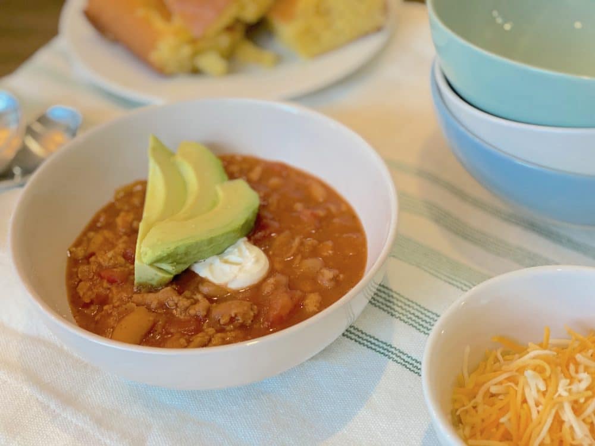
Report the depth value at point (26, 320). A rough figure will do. 39 cm.
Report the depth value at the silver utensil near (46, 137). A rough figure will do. 47 cm.
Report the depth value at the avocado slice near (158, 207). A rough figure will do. 40 cm.
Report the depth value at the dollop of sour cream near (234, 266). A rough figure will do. 38 cm.
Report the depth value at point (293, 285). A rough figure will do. 38 cm.
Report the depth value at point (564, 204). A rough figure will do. 38 cm.
